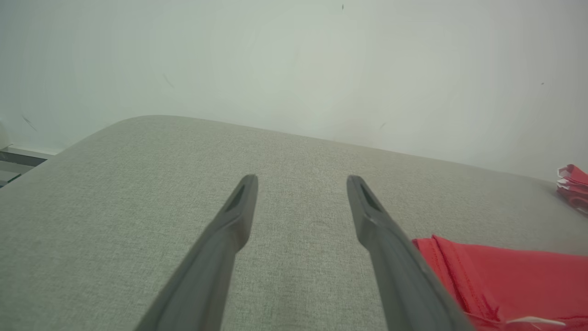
Query: what's the real distance the point at (172, 89) to the point at (110, 75)
In cm, please. Tell me briefly.
Result: Around 16.6 centimeters, point to point.
Query: Checking: how far is the point at (73, 311) from my camera right now in cm? Tell me briefly.
Result: Somewhere near 14.6 centimeters.
Query: The point at (73, 311) is how far from the point at (491, 24) in cm? Tell me briefly.
Result: Close to 83.5 centimeters.
Query: If I'm looking through this camera, how far away is the point at (313, 94) in cm? Tell me briefly.
Result: 58.5 centimeters or so.
Query: What depth does the camera see the point at (243, 193) at in cm? Tell me briefly.
Result: Maybe 9.4 centimeters.
Query: The point at (110, 75) or the point at (491, 24), which one's closer? Tell me briefly.
Result: The point at (491, 24) is the nearer one.
Query: Camera-to-point at (292, 127) range in cm? Tell me briefly.
Result: I'd estimate 63.4 centimeters.
